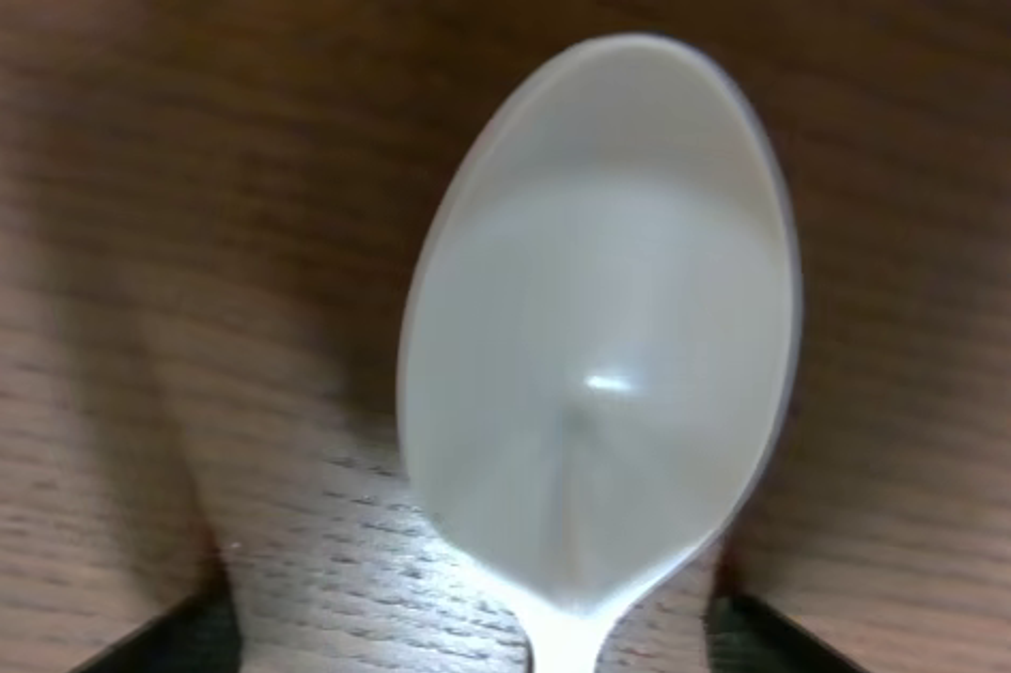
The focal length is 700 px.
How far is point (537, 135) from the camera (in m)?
0.064
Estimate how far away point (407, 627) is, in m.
0.096
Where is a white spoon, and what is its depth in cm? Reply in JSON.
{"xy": [603, 302], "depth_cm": 7.0}
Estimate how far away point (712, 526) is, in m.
0.078
